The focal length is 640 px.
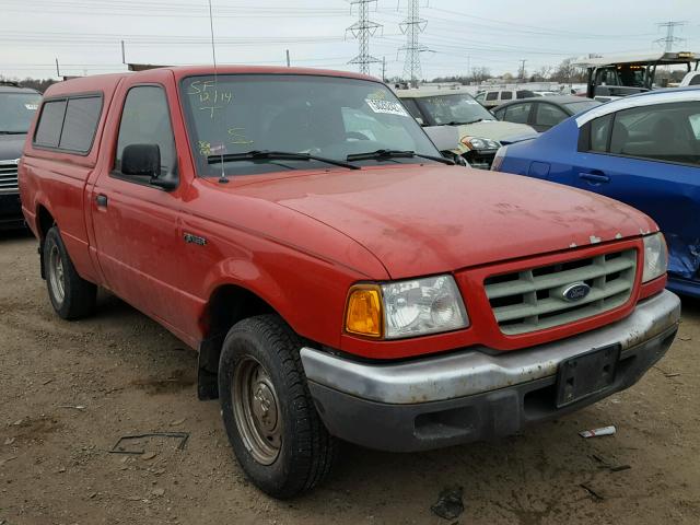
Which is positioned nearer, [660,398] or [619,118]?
[660,398]

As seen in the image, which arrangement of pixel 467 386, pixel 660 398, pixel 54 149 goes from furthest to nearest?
1. pixel 54 149
2. pixel 660 398
3. pixel 467 386

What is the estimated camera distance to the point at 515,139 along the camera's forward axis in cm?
732

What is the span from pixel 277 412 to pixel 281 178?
1.13 m

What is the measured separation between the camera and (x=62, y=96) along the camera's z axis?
16.4 feet

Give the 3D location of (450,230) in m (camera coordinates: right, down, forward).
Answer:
(0.37, -0.12, 2.34)

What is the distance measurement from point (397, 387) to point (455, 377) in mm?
204

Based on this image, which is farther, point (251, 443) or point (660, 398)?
point (660, 398)

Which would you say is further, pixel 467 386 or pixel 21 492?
pixel 21 492

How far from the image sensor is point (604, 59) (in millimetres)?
18453

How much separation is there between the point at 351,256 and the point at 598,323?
1051 mm

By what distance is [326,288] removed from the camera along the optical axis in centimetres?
225

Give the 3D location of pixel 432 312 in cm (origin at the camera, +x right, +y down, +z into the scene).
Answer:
(28, 17, 219)

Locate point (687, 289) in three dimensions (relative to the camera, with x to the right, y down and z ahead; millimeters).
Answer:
(2394, 190, 4551)

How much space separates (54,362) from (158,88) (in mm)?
2074

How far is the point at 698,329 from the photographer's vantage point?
452 cm

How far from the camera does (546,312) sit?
2.36 metres

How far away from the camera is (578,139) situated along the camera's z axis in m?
5.22

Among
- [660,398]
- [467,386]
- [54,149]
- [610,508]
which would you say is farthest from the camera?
[54,149]

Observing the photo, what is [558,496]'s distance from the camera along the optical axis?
2742 millimetres

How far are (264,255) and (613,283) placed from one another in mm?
1425

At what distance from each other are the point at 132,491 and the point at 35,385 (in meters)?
1.54

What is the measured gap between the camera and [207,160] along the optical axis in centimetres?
316
